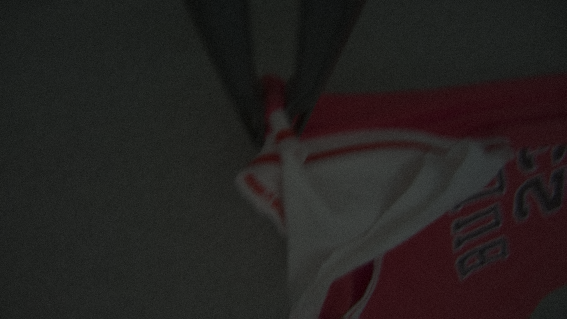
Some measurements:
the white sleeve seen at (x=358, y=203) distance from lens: 4 inches
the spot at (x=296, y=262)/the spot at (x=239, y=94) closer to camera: The spot at (x=239, y=94)
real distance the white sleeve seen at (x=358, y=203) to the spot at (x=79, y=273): 6 inches
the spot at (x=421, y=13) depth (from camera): 6 inches
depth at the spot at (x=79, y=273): 5 inches
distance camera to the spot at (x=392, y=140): 5 inches
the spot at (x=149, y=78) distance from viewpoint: 5 inches
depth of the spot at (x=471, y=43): 6 inches
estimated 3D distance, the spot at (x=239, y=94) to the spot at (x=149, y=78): 3 inches
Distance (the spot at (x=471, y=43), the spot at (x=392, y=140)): 4 inches
